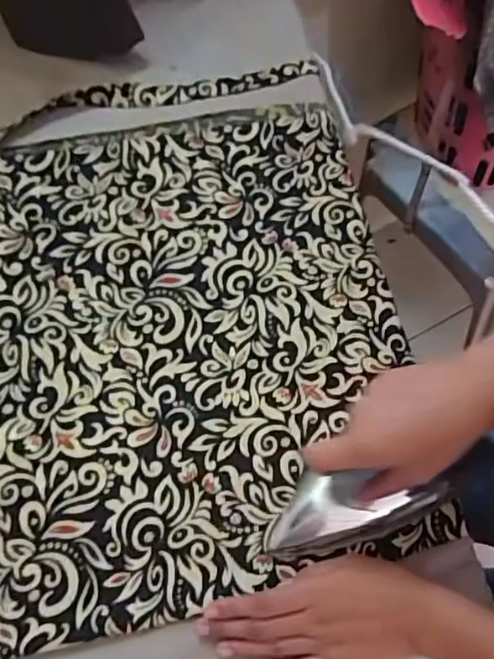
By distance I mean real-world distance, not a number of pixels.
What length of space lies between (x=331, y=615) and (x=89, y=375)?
0.297 m

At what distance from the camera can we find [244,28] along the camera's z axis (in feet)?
2.640

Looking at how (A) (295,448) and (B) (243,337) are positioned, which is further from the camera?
(B) (243,337)

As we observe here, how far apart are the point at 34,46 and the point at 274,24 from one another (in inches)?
10.97

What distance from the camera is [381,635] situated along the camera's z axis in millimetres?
378

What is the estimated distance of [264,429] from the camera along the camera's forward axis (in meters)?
0.504

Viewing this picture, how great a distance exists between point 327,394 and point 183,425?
0.127 m

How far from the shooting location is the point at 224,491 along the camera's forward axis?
1.587ft

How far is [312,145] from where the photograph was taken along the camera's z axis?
2.123 ft

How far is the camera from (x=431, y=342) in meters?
1.445

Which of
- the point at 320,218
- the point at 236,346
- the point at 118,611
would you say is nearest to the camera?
the point at 118,611

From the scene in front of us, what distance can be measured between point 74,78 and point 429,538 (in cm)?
59.3

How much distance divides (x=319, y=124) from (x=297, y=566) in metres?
0.457

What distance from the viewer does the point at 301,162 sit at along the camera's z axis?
0.638 m

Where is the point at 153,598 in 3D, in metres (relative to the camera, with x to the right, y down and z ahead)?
(-0.070, 0.209, 0.449)

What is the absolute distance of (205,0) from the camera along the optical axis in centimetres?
77.7

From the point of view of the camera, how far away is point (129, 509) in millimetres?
488

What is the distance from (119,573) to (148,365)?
179 mm

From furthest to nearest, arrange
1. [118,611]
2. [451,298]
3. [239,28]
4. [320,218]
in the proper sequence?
1. [451,298]
2. [239,28]
3. [320,218]
4. [118,611]

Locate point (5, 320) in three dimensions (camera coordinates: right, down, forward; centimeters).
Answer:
(-20.7, 0.0, 58.6)

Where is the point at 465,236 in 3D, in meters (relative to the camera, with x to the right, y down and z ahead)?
(0.398, -0.163, 1.039)

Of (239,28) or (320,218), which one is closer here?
(320,218)

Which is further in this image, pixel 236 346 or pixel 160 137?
pixel 160 137
